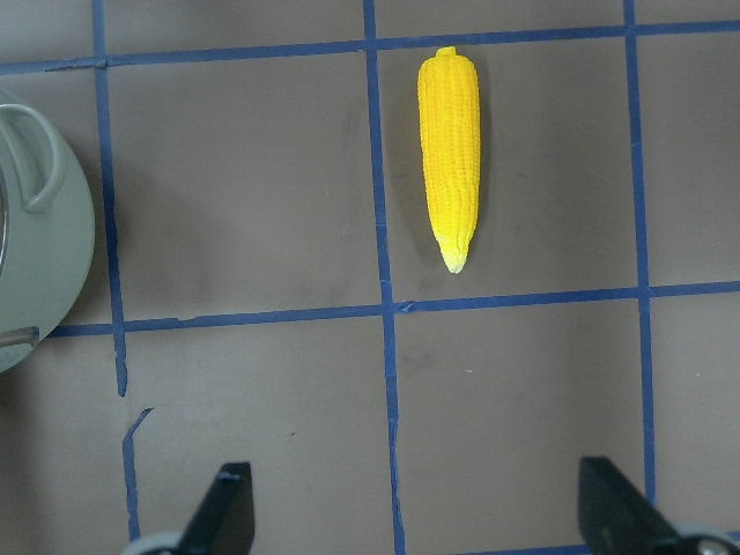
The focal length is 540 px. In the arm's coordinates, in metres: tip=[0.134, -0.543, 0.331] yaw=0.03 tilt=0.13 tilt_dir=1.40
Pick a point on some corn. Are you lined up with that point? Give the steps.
Corn: pixel (448, 80)
Spot straight below the gripper: (379, 352)
Offset right in the image: about 0.058 m
Offset up in the image: about 0.227 m
Image right, in the arm's axes = (cos(yaw), sin(yaw)) = (cos(0.03), sin(0.03)) = (1.000, 0.030)
Image up, in the arm's axes = (-sin(yaw), cos(yaw)) = (-0.030, 1.000)
Move = offset right * image right + offset up * image up = 0.058 * (1.000, 0.030) + 0.227 * (-0.030, 1.000) = (0.051, 0.229) m
New position = tip + move = (0.134, -0.543) + (0.051, 0.229) = (0.185, -0.314) m
Length of the move = sqrt(0.051^2 + 0.229^2) = 0.235 m
Lined up (within 0.02 m)? 0.235 >= 0.02, so no
